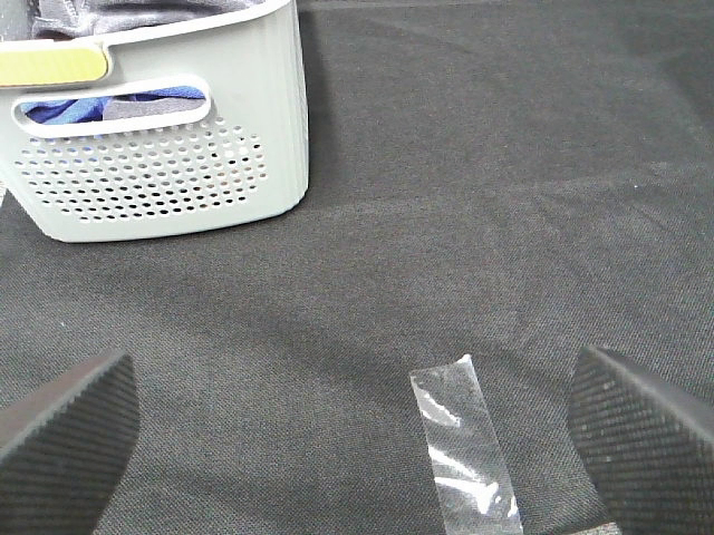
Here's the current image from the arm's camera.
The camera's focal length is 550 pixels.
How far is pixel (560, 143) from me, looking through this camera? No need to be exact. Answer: 21 in
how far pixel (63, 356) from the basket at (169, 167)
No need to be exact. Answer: 6 in
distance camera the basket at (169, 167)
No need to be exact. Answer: 16 in
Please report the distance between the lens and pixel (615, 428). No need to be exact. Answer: 4 in
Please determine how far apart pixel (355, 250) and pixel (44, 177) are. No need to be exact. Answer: 9 in
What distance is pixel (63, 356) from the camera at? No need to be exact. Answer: 16 in
